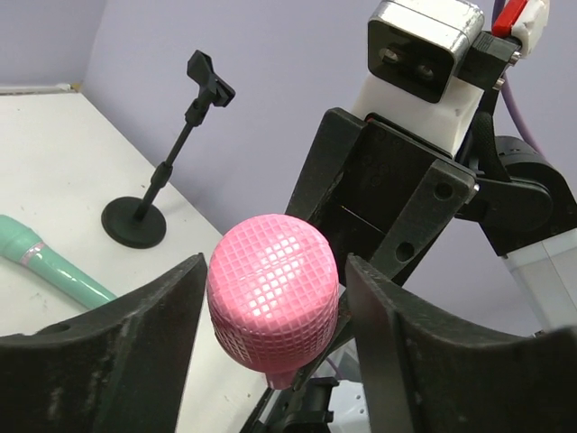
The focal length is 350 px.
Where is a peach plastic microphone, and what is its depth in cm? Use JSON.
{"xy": [273, 275], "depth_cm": 9.6}
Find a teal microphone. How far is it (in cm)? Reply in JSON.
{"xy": [22, 247], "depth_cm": 45.5}
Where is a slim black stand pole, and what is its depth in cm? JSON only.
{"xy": [132, 221], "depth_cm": 61.5}
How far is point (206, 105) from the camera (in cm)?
47.2
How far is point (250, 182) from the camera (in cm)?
73.4
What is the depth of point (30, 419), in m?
0.055
